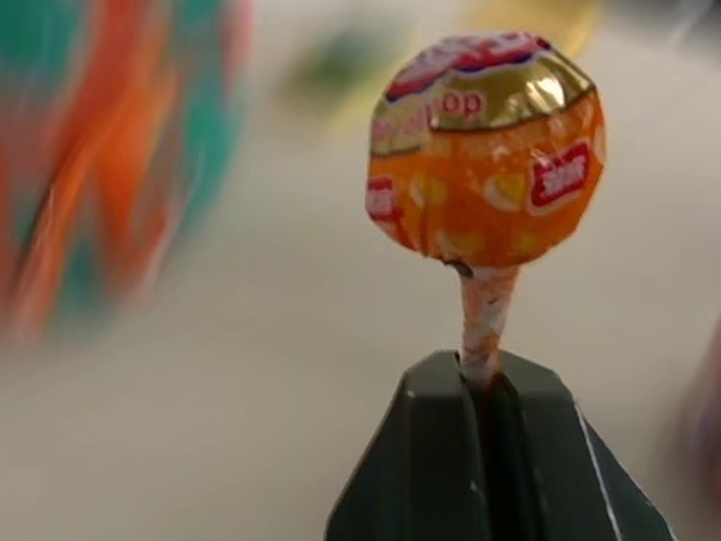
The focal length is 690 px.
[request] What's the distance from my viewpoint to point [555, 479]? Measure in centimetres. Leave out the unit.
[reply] 6.3
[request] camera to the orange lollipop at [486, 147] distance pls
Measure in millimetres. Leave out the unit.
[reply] 77
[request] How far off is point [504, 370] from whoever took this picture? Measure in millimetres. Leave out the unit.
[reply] 84
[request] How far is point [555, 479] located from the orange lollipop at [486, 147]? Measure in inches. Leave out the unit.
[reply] 1.4
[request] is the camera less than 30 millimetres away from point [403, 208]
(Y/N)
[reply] N
